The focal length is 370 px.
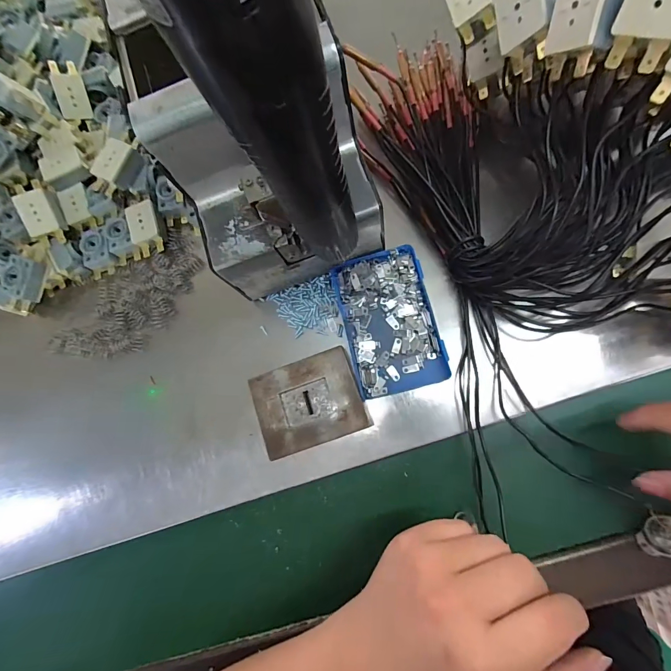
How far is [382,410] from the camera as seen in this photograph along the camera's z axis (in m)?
0.288

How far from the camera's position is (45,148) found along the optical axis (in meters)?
0.356

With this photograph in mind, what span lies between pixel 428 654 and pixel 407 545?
5.0 cm

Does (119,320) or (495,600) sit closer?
(495,600)

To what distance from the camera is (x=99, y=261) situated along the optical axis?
34.9cm

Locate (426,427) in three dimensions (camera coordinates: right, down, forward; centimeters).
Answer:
(7.0, 7.1, 28.5)

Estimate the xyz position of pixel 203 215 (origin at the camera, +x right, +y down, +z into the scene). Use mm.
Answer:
(-93, -85, 263)

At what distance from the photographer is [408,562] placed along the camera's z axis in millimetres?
202

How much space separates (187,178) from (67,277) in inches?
7.55

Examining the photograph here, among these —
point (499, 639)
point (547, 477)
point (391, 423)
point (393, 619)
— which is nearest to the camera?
point (499, 639)

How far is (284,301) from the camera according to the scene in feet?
1.054

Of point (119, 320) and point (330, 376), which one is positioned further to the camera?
point (119, 320)

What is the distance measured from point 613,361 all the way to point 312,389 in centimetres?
26.0

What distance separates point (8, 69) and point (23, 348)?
311 mm

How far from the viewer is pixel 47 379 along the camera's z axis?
50.3 centimetres

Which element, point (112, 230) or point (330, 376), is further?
point (112, 230)

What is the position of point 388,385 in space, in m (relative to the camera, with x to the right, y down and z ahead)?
(0.041, 0.039, 0.291)

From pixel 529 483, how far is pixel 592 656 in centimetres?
14.5

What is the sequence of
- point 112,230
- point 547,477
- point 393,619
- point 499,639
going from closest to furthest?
point 499,639, point 393,619, point 547,477, point 112,230

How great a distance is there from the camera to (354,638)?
208 millimetres

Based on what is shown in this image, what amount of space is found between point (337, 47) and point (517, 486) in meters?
0.349

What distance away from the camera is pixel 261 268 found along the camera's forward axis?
0.892ft

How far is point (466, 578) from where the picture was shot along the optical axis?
0.184 meters
